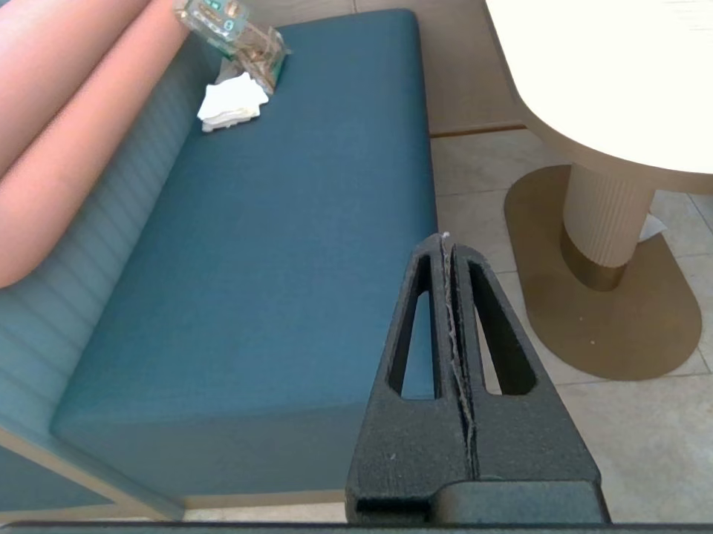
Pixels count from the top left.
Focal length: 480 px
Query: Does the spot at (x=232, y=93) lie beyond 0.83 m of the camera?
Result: Yes.
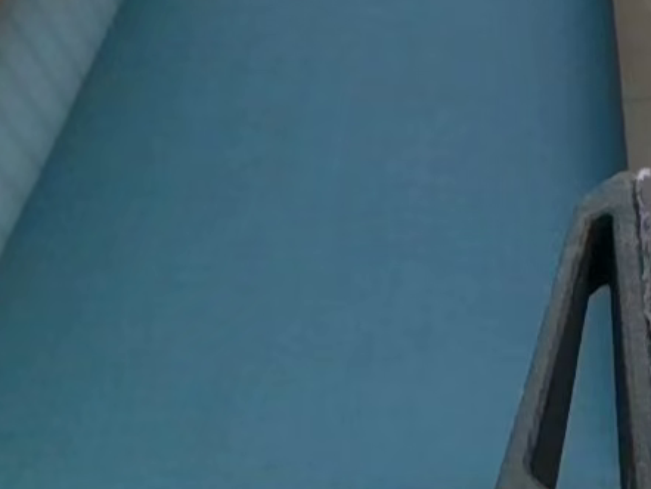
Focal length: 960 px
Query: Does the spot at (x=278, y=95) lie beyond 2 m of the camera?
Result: No.
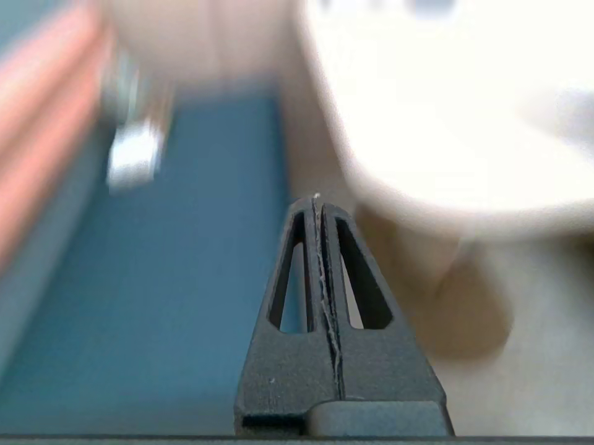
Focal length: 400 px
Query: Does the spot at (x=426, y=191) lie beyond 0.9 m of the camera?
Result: No.
